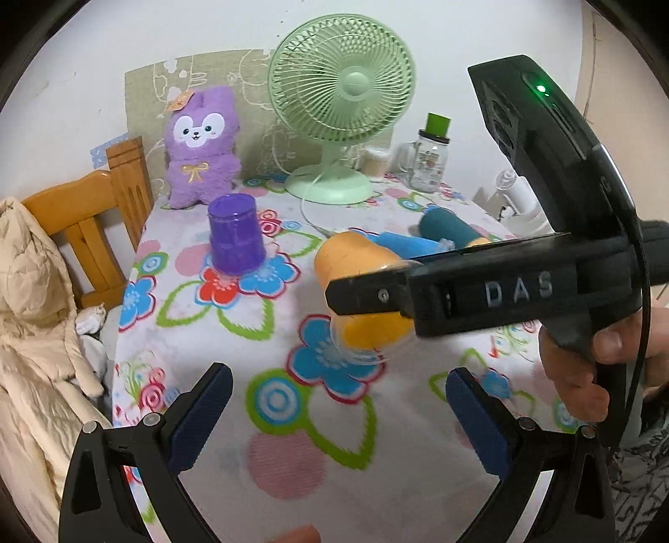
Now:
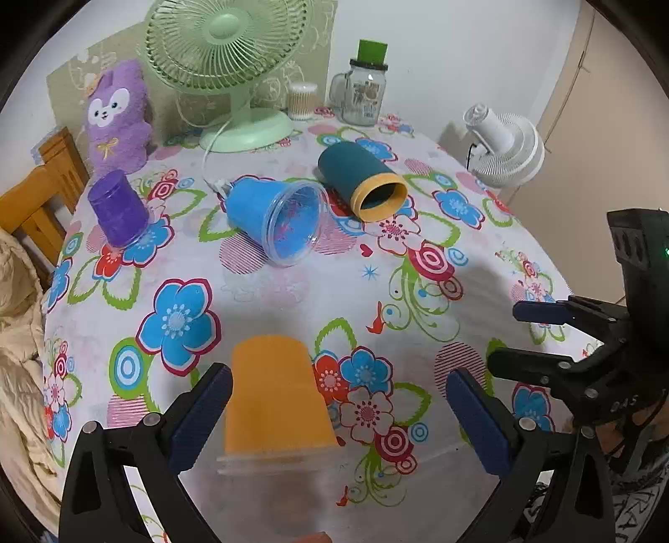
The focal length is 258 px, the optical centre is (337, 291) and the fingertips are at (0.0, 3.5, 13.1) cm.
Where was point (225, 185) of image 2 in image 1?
[338, 234]
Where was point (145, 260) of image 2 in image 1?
[273, 293]
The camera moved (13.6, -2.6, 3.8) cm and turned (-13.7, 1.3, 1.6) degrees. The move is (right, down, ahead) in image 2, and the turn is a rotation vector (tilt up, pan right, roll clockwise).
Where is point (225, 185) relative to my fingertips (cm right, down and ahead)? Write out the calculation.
In image 1: (338, 234)
Lens distortion: too large to triangulate
Depth ≈ 26.8 cm
Right of the camera ≈ -13.4 cm
Down from the camera ≈ -12.7 cm
From the fingertips = (right, down, depth) − fingertips = (-13.4, -12.7, 26.8) − (0.0, 3.5, 13.1) = (-13.4, -16.2, 13.7) cm
Would the fingertips close on that exact spot? no
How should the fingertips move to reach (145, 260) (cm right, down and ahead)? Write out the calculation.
In image 1: (273, 293)
Lens distortion: too large to triangulate
Depth ≈ 22.4 cm
Right of the camera ≈ -21.0 cm
Down from the camera ≈ -3.4 cm
From the fingertips = (right, down, depth) − fingertips = (-21.0, -3.4, 22.4) − (0.0, 3.5, 13.1) = (-21.0, -6.9, 9.3) cm
Would the fingertips close on that exact spot? no
